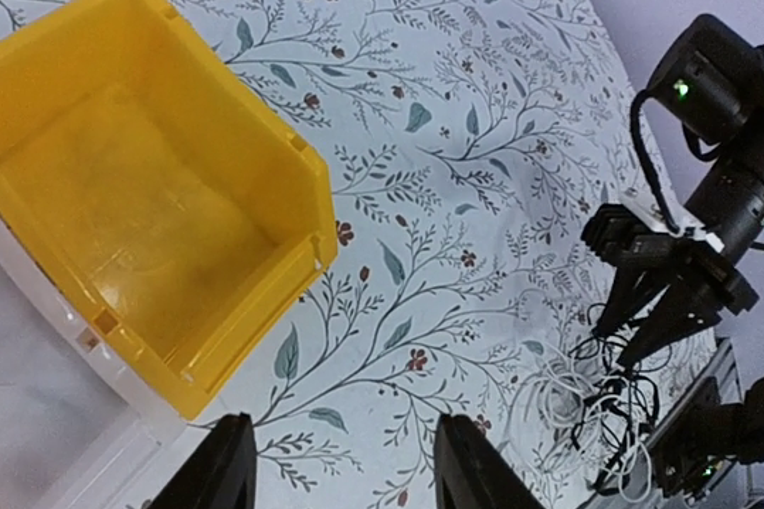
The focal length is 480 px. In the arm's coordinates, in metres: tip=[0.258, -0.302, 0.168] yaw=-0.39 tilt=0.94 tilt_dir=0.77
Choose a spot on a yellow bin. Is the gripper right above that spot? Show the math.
Yellow bin: pixel (160, 194)
Spot straight below the gripper: (209, 403)
Gap right in the picture ≈ -0.027 m
Gap up in the picture ≈ 0.108 m
Picture right, in the arm's axes = (cos(yaw), sin(yaw)) = (cos(-0.39), sin(-0.39)) = (0.925, -0.380)
Picture up, in the arm's axes = (-sin(yaw), cos(yaw)) = (0.380, 0.925)
Move = gap right × picture right + gap up × picture up = -0.027 × (0.925, -0.380) + 0.108 × (0.380, 0.925) = (0.016, 0.110) m
Target = tip + move = (0.258, -0.302) + (0.016, 0.110) = (0.274, -0.192) m
Distance to move = √(0.016² + 0.110²) = 0.111 m
Lined up (within 0.02 m)? 0.111 ≥ 0.02, so no
